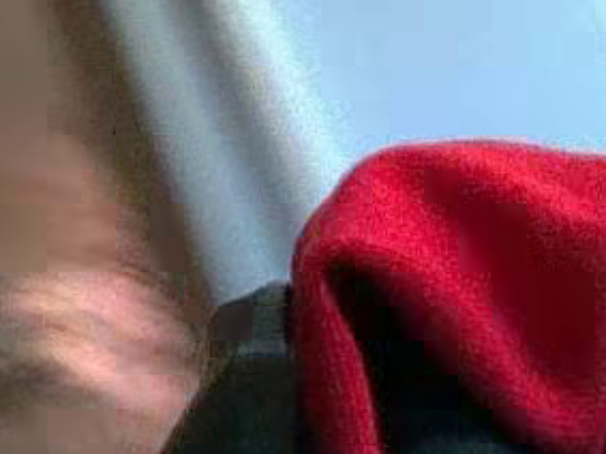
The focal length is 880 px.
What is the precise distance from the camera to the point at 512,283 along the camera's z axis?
66mm

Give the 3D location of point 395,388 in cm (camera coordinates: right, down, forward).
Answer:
(0.7, 1.2, 6.5)

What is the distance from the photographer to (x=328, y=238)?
6.5 centimetres

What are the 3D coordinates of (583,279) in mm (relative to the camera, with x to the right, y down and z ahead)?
(20, 4, 64)

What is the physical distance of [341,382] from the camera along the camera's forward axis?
6.0cm

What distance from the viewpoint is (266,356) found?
0.067 meters

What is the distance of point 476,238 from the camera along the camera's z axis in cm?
6.7

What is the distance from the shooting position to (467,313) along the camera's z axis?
0.063 metres

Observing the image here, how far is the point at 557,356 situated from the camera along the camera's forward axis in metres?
0.064

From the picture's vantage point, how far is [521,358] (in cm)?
6.4

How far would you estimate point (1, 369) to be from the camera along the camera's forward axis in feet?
2.623
